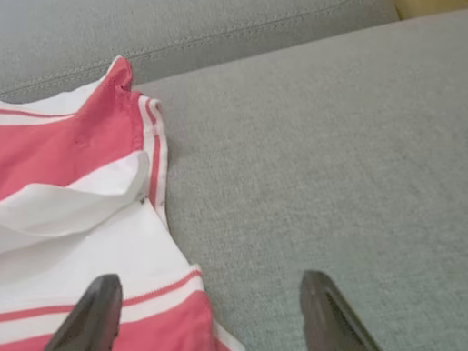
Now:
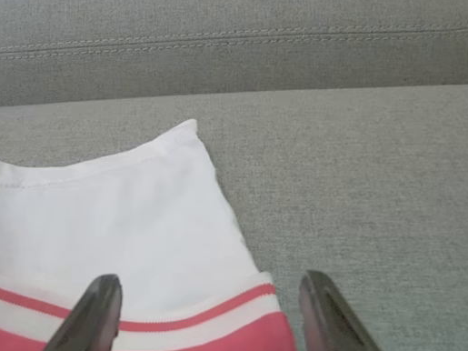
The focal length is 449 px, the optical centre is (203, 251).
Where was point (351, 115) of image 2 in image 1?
[238, 67]
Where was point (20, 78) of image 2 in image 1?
out of view
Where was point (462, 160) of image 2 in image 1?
[317, 70]
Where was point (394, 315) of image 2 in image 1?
[268, 160]
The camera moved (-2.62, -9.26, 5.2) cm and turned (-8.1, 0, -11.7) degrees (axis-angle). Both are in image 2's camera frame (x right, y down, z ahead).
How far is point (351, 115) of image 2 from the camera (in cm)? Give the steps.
Same point in image 1: (238, 67)
Lens distortion: small
Corrected for the turn = (238, 67) rotated by (8.1, 0, 11.7) degrees = (286, 0)
Shift in y = 0 - 115 = -115 px
Pixels from centre = 0 - 251 = -251 px
Depth = (focal length * move down - pixels from centre * move ahead) / shift = (449 * (-9.26) - (-251) * 5.2) / (-115) = (-4157.74 - (-1305.2)) / (-115) = -2852.54 / (-115) = 24.8 cm
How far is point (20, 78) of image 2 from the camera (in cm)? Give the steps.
Same point in image 1: out of view, so can't triangulate
Depth by eye ~ 39.3 cm
